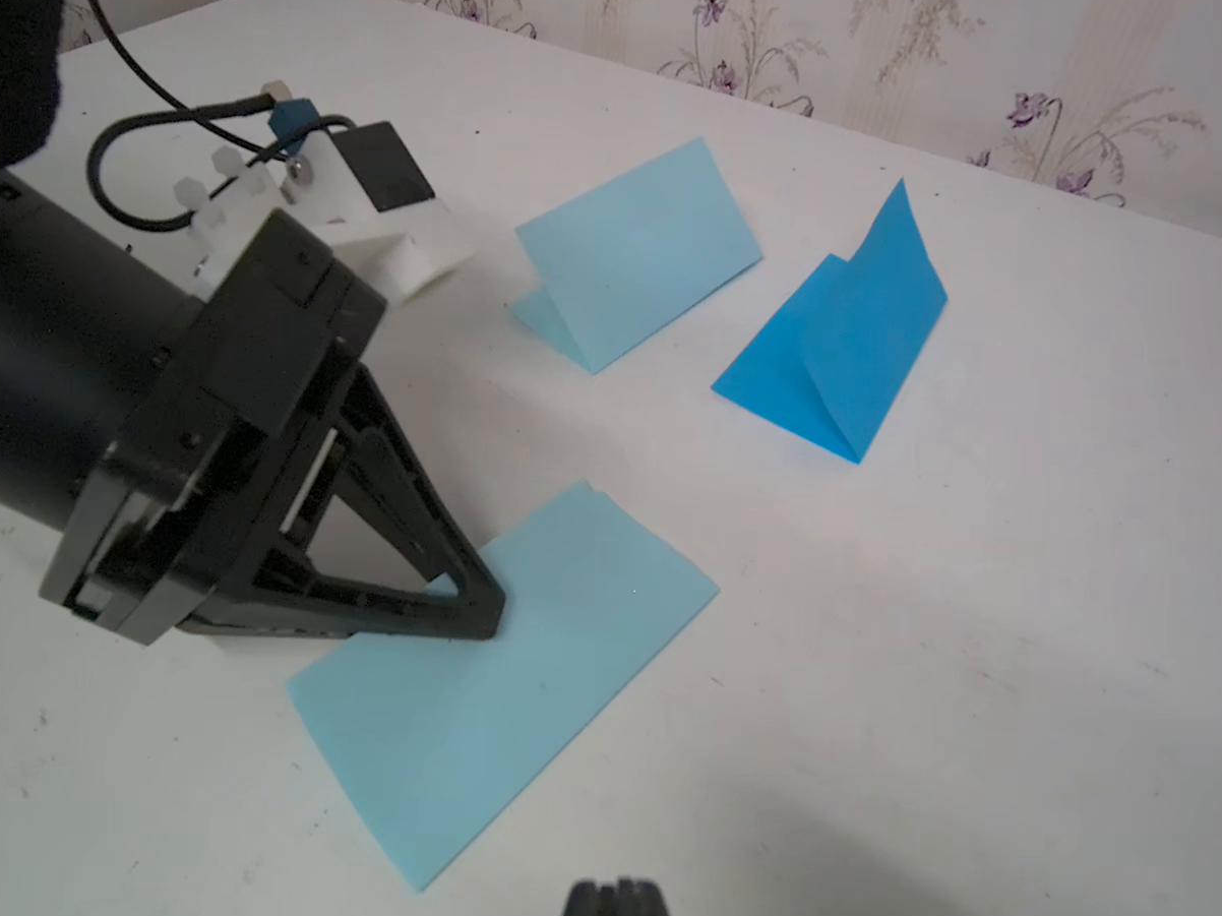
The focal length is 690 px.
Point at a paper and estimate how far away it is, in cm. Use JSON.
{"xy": [442, 721], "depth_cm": 19.6}
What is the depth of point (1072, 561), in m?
0.236
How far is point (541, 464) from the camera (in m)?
0.256
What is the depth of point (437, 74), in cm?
47.8
